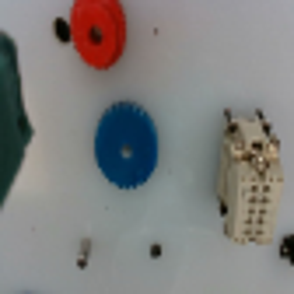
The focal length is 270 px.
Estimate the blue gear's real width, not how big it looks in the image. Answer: 5.9 centimetres.
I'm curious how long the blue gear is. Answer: 8.5 centimetres.
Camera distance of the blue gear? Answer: 25.4 centimetres.
